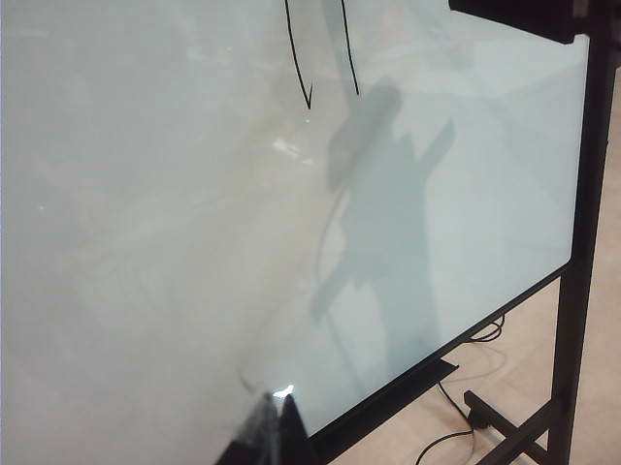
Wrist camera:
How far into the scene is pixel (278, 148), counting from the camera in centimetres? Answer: 37.0 cm
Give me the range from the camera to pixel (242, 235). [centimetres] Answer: 38.2 cm
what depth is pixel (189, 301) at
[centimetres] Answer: 37.8 cm
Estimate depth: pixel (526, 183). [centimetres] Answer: 56.1 cm
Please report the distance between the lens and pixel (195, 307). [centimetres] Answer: 38.3 cm
